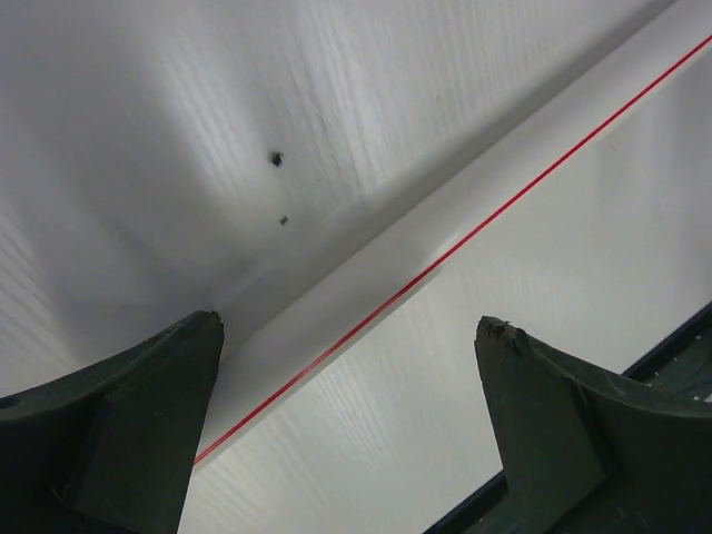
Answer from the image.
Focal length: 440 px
### Using depth, how far is pixel (57, 98) from pixel (145, 22)?
1. 5.6 inches
2. 1.2 inches
3. 2.5 inches
4. 0.5 inches
2

### Tell which is farther away: pixel (666, 46) or pixel (573, 345).
1. pixel (573, 345)
2. pixel (666, 46)
1

### Pixel (270, 333) — depth?
1. 3.2 inches
2. 6.1 inches
3. 11.6 inches
4. 1.7 inches
2

### distance camera pixel (57, 98)
1. 7.5 inches
2. 2.5 inches
3. 4.3 inches
4. 13.1 inches
3

### Compare the depth of pixel (441, 447) and pixel (116, 230); which is closer to the camera?
1. pixel (441, 447)
2. pixel (116, 230)
2

### Give the depth of pixel (145, 22) relative to the camera.
1. 1.1 inches
2. 2.2 inches
3. 8.7 inches
4. 4.4 inches
4

